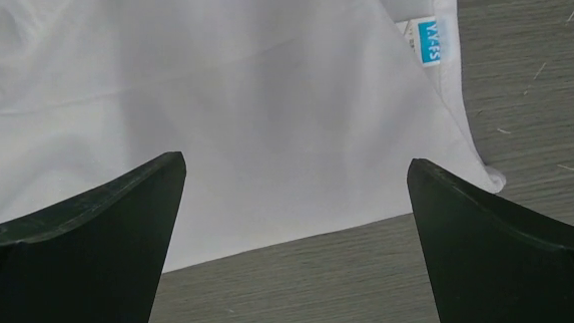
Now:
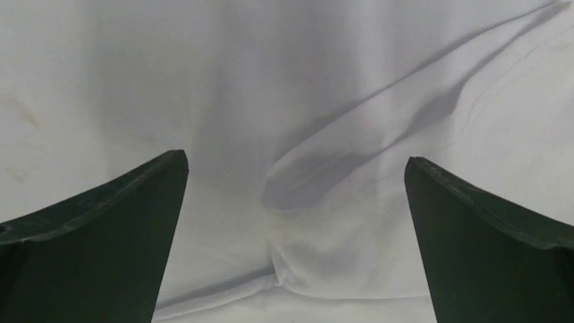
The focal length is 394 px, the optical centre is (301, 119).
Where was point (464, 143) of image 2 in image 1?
[263, 123]
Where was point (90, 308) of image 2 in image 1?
on the gripper
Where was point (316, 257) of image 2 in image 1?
hidden
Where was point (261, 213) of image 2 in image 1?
hidden
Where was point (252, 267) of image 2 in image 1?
hidden
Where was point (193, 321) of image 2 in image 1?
hidden
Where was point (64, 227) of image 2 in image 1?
on the gripper
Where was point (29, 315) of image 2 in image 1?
on the gripper
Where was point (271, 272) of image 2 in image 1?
hidden
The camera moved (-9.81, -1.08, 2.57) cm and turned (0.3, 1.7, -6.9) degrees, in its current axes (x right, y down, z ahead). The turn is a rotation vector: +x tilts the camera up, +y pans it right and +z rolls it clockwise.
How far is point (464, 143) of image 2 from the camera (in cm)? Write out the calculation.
In image 1: (263, 123)
Lens distortion: small
Without the rotation = (263, 123) rotated by (-0.3, -1.7, 6.9) degrees = (251, 120)
Disparity in x = 251 - 464 = -213 px
Pixels from centre = 251 - 301 = -50 px
Depth = (focal length × move right - pixels from centre × move ahead) / disparity = (394 × (-9.81) - (-50) × 2.57) / (-213) = (-3865.14 - (-128.5)) / (-213) = -3736.64 / (-213) = 17.5 cm
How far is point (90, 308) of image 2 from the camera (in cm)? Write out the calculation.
In image 1: it moves with the camera, so can't triangulate
Depth ≈ 8.4 cm
